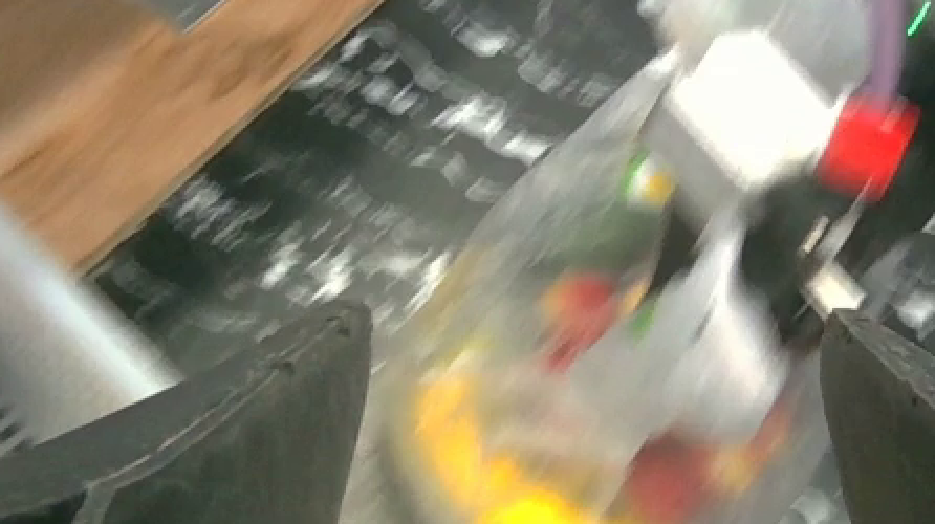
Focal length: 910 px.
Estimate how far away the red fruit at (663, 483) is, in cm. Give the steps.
Real span ~ 3.7 cm
Edge pixels: (630, 472), (710, 499)
Span in pixels = sqrt((710 - 630)**2 + (499 - 472)**2) = 84 px
Distance from the camera = focal length * real span / span in pixels = 910 * 3.7 / 84 = 40.1 cm
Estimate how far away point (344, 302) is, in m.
0.469
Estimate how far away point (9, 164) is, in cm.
45.0
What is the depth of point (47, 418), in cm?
38.9
